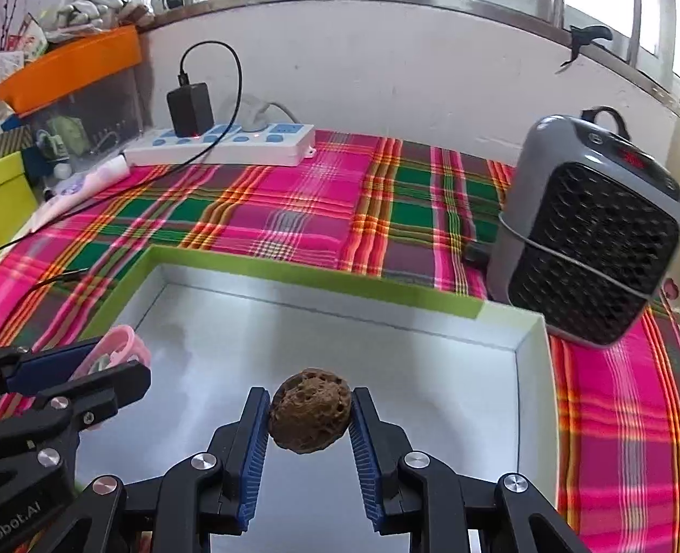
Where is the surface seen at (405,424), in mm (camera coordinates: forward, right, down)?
(149, 33, 71)

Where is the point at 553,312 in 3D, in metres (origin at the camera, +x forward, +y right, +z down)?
(0.170, 0.130, 0.017)

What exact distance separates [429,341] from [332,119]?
0.405 m

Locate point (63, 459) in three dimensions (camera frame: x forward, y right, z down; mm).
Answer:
(56, -74, 48)

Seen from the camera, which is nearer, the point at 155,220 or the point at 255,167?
the point at 155,220

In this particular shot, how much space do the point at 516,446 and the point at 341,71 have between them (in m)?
0.485

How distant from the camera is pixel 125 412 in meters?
0.143

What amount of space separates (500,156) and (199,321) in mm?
467

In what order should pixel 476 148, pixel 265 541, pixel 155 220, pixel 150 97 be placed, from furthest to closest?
pixel 150 97, pixel 476 148, pixel 155 220, pixel 265 541

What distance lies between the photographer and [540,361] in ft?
0.470

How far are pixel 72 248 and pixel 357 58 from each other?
431 mm

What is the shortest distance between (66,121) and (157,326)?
43.0 centimetres

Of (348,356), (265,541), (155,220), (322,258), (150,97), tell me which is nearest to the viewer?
(265,541)

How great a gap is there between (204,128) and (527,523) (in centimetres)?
45.0

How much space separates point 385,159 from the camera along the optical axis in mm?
365

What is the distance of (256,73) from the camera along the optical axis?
442 mm

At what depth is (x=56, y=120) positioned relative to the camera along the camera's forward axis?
331 millimetres

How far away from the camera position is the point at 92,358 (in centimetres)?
11.8

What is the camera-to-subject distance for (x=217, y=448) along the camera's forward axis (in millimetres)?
77

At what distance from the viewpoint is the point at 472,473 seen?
5.14 inches

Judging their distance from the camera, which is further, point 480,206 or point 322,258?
point 480,206

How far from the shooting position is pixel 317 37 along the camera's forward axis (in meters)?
0.391
